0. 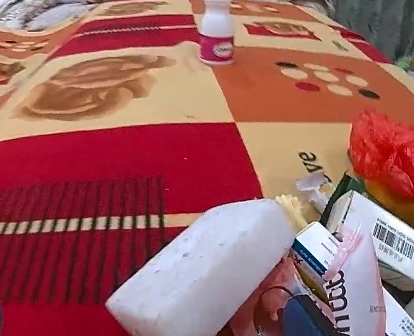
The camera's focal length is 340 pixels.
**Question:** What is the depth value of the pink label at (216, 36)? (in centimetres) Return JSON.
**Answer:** {"answer_cm": 43.0}

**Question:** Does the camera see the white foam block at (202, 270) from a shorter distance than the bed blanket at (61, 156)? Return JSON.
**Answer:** {"answer": true}

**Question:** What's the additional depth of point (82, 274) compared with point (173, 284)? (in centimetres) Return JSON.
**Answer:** {"answer_cm": 5.2}

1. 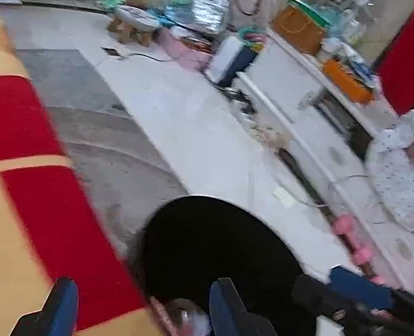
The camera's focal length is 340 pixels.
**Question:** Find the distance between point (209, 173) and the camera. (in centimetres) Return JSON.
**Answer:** {"answer_cm": 122.5}

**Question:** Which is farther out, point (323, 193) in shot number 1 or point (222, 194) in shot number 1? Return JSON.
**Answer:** {"answer": "point (323, 193) in shot number 1"}

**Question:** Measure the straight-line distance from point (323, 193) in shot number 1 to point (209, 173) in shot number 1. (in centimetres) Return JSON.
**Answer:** {"answer_cm": 62.4}

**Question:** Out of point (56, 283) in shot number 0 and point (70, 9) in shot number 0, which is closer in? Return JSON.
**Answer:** {"answer": "point (56, 283) in shot number 0"}

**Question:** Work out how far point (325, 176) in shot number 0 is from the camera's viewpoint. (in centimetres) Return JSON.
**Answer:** {"answer_cm": 26.8}

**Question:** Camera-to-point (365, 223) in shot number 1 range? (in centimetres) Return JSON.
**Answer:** {"answer_cm": 138.0}

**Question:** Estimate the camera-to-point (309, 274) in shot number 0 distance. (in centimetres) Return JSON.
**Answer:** {"answer_cm": 15.7}

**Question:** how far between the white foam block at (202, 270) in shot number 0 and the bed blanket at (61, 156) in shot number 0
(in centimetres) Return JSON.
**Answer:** {"answer_cm": 19.3}

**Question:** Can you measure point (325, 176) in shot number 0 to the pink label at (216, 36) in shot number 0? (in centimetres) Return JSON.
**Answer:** {"answer_cm": 25.7}

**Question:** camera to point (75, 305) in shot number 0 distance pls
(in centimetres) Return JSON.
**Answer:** {"answer_cm": 16.1}

